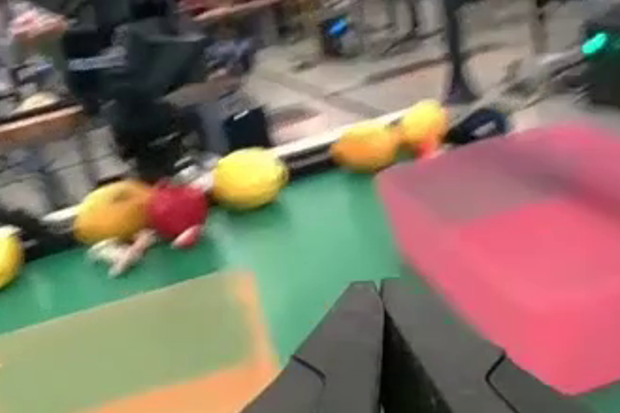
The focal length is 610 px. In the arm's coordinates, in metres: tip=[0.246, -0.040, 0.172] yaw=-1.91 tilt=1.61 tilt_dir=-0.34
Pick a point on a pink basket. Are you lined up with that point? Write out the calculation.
Pink basket: at (613, 251)
Going straight down, the gripper lands: below the image
Error right in the image ~ 0.186 m
Error up in the image ~ 0.316 m
Image right, in the arm's axes = (cos(yaw), sin(yaw)) = (cos(-1.91), sin(-1.91)) = (-0.333, -0.943)
Image up, in the arm's axes = (-sin(yaw), cos(yaw)) = (0.943, -0.333)
Move = error right * image right + error up * image up = 0.186 * (-0.333, -0.943) + 0.316 * (0.943, -0.333) = (0.236, -0.281) m
Goal = tip + move = (0.246, -0.040) + (0.236, -0.281) = (0.482, -0.321) m
Length of the move = sqrt(0.236**2 + (-0.281)**2) = 0.367 m
Lined up (within 0.02 m)? 0.367 >= 0.02, so no
